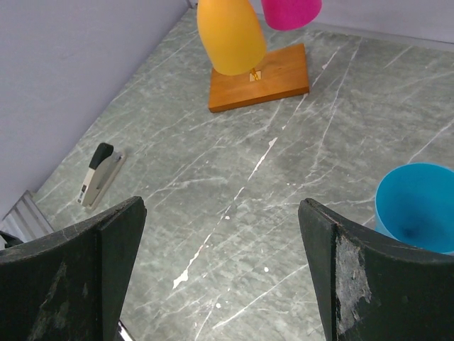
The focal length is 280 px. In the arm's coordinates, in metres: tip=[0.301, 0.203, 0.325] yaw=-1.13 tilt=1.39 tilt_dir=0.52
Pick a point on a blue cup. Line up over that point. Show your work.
Blue cup: at (415, 193)
Going straight down, the gripper lands at: (309, 274)
Offset right in the image ≈ 0.136 m
Offset up in the image ≈ 0.063 m
Image right, in the arm's axes = (cos(yaw), sin(yaw)) = (cos(-1.13), sin(-1.13)) = (0.427, -0.904)
Image up, in the arm's axes = (-sin(yaw), cos(yaw)) = (0.904, 0.427)
Move = offset right × image right + offset up × image up = 0.136 × (0.427, -0.904) + 0.063 × (0.904, 0.427) = (0.115, -0.096) m
Target = tip + move = (0.301, 0.203) + (0.115, -0.096) = (0.416, 0.107) m
Length of the move = √(0.115² + (-0.096)²) = 0.150 m
Lined up to begin with (within 0.02 m)? 0.150 ≥ 0.02, so no
